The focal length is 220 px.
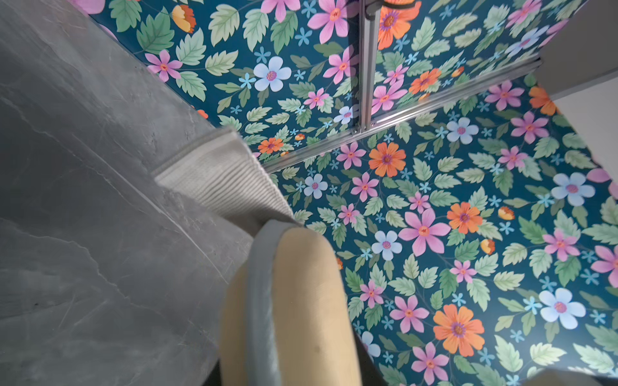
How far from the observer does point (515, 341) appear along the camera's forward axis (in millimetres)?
566

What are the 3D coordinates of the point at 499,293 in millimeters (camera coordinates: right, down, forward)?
(554, 255, 593)

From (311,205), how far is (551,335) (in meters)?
0.711

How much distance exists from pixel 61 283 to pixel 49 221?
5.1 cm

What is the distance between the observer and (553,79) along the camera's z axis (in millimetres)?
642

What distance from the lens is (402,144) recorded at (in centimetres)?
74.1

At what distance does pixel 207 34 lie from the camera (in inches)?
14.42

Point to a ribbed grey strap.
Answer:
[217, 174]

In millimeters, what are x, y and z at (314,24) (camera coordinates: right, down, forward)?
(30, -297, 401)

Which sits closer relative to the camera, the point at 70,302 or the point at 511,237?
the point at 70,302

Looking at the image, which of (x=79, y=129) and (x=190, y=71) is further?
(x=190, y=71)

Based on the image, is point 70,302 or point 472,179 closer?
point 70,302

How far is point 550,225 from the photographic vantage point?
59.0cm

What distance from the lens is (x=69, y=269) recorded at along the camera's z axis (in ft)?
0.624

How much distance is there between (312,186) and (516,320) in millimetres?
671

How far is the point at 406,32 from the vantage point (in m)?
0.458

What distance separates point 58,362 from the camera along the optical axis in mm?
167

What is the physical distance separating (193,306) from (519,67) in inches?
41.26
